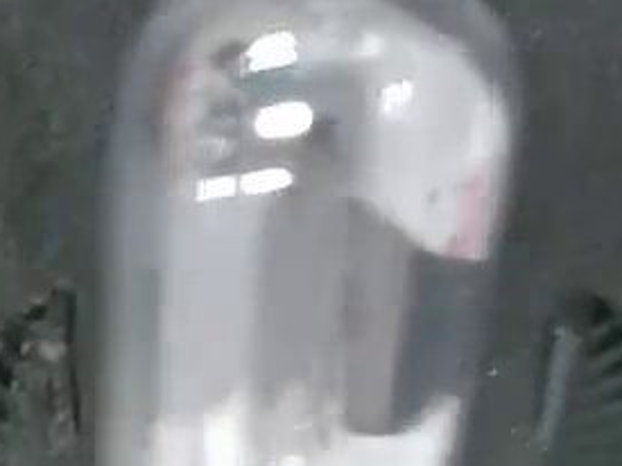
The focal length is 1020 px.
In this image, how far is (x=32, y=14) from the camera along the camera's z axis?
0.379 feet

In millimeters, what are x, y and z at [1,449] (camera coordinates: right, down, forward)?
(-31, 22, 101)

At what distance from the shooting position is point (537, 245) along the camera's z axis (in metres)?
0.14

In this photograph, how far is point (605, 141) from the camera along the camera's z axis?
0.14 meters

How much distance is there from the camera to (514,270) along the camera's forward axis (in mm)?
142

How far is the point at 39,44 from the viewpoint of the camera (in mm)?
117

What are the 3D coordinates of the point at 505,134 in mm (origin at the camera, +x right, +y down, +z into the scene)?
(24, -12, 132)

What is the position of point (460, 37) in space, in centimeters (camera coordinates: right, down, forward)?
(1.7, -2.3, 12.0)

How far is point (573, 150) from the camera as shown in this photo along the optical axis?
138mm

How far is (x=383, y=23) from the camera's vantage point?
4.47 inches

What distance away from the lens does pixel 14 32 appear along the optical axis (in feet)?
0.38

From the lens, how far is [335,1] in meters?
0.11
